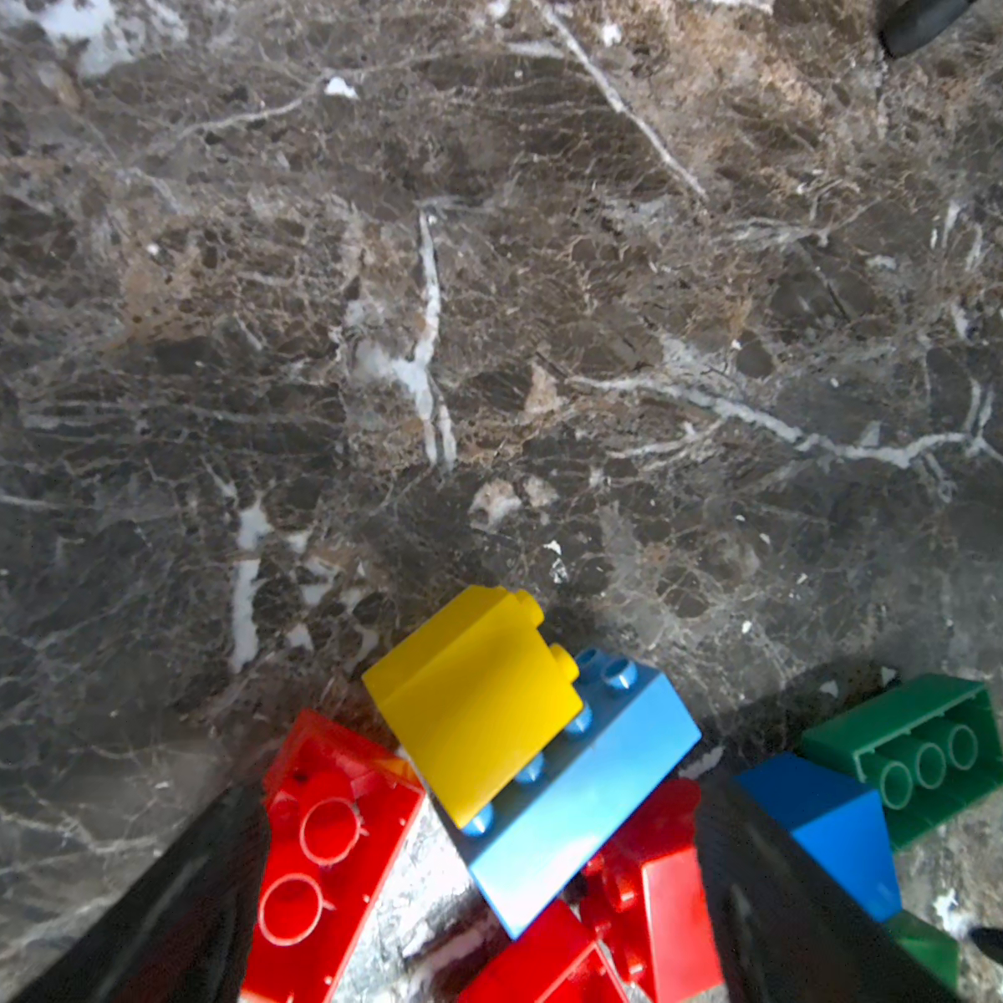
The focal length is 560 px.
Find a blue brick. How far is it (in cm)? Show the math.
Location: (562, 809)
Edges: (474, 878), (660, 674)
Size in pixels = √((660 − 474)² + (878 − 674)²) = 276 px
Actual size ≈ 6.2 cm
Distance = focal length × actual size / size in pixels = 560 × 6.2 / 276 = 12.6 cm
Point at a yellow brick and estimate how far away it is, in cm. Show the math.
Location: (473, 691)
Edges: (408, 753), (544, 642)
Size in pixels = √((544 − 408)² + (753 − 642)²) = 176 px
Actual size ≈ 3.8 cm
Distance = focal length × actual size / size in pixels = 560 × 3.8 / 176 = 12.1 cm
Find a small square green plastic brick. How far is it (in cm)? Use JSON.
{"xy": [913, 743], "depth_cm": 18.2}
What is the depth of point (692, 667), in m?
0.18
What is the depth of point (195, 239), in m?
0.15
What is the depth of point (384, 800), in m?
0.13
